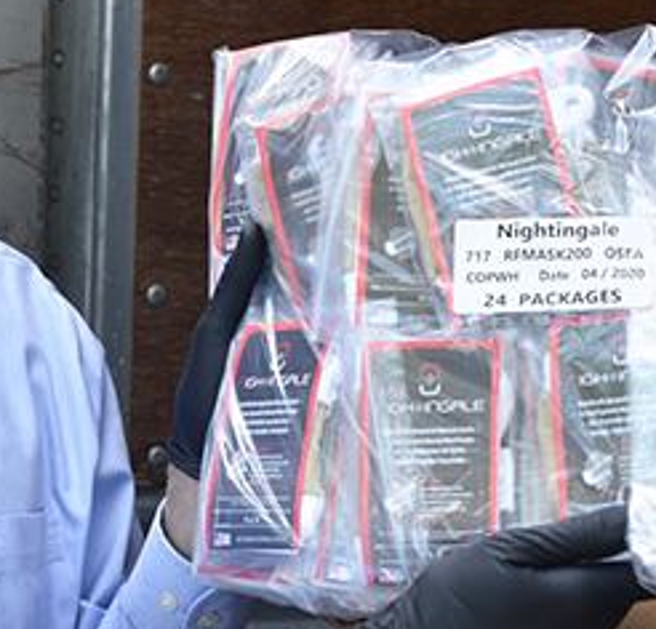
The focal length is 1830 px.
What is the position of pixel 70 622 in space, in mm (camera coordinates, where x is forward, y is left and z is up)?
(1590, 226, -271)

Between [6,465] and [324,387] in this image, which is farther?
[6,465]

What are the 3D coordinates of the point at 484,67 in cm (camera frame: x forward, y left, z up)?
(119, -10, 16)

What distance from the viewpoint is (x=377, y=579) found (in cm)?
116

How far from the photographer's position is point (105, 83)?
86.7 inches

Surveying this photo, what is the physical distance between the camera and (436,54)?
122cm

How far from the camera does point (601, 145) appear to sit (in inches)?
46.2

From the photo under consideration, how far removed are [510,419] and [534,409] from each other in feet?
0.05

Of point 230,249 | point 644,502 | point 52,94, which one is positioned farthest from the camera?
point 52,94

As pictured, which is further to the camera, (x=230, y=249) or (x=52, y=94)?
(x=52, y=94)

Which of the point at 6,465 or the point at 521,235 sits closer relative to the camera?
the point at 521,235

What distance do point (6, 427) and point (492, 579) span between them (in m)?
0.63

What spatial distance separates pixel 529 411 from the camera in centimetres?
114

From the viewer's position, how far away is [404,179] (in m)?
1.18

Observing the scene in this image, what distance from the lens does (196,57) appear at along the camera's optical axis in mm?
2196

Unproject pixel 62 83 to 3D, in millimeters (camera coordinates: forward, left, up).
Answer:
(2247, 326, 284)

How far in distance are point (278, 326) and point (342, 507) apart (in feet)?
0.47

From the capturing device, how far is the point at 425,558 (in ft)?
3.77

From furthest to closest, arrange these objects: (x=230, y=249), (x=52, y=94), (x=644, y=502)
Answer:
1. (x=52, y=94)
2. (x=230, y=249)
3. (x=644, y=502)

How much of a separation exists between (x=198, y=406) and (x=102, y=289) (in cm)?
86

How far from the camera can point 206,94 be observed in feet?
7.23

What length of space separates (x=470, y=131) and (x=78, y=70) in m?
1.15

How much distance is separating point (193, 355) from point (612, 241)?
1.14 feet
